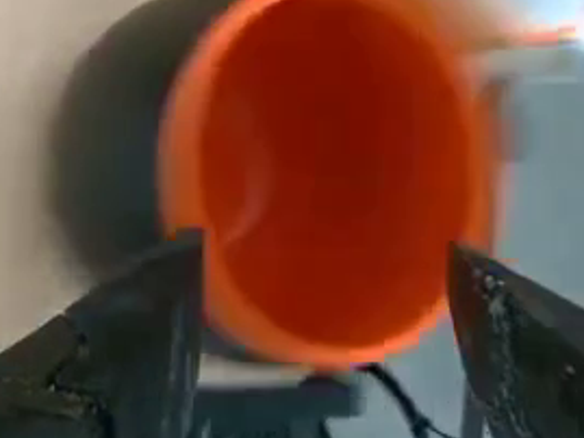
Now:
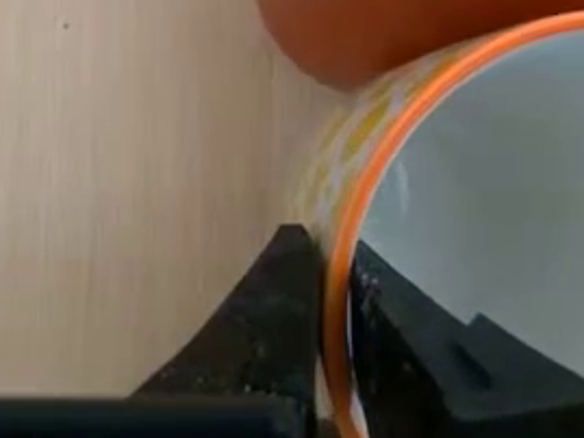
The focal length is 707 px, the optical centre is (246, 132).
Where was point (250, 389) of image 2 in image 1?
on the gripper
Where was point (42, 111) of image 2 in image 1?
out of view
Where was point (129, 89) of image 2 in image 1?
out of view
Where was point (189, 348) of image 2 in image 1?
on the gripper
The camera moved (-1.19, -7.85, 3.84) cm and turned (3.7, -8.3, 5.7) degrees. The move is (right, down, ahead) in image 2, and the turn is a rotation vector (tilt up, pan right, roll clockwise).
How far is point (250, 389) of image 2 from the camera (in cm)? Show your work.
In image 1: it moves with the camera, so can't triangulate
Depth by eye ≈ 6.1 cm
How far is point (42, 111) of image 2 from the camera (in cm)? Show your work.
In image 1: out of view, so can't triangulate
Depth by eye ≈ 19.4 cm
